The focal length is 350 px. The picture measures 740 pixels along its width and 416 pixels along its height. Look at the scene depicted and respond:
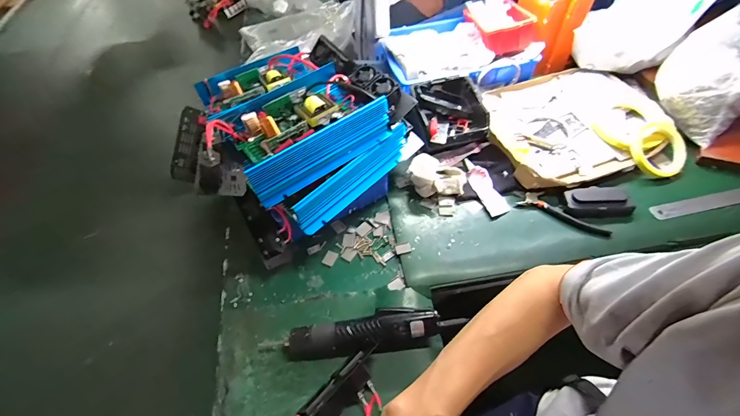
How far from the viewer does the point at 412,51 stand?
694 millimetres

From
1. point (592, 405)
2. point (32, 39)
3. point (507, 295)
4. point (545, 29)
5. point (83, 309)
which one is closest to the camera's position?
point (507, 295)

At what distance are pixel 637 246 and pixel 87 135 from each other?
5.796 feet

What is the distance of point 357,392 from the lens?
431mm

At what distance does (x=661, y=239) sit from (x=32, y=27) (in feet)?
5.797

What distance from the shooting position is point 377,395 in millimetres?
432

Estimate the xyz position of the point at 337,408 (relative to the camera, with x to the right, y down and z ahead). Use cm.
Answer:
(-3.8, 23.7, 40.9)

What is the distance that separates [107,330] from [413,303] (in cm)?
83.7

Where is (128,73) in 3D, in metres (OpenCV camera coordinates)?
(-0.941, -0.526, 1.352)

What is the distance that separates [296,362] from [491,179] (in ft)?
1.410

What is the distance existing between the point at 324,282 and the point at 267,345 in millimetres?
118

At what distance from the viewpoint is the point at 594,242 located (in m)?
0.526

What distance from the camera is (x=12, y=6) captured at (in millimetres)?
1117

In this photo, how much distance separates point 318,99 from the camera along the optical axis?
499 millimetres

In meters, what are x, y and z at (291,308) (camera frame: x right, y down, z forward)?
(-0.115, 0.147, 0.509)

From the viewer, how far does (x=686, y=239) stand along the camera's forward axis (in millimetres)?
517

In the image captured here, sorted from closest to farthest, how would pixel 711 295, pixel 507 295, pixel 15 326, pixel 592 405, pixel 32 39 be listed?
1. pixel 711 295
2. pixel 507 295
3. pixel 592 405
4. pixel 15 326
5. pixel 32 39

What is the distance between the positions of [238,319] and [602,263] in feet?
1.516

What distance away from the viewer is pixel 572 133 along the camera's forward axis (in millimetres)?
637

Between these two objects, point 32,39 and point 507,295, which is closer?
point 507,295

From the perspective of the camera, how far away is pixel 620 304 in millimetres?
282

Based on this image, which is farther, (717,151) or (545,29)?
(545,29)

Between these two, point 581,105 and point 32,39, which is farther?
point 32,39
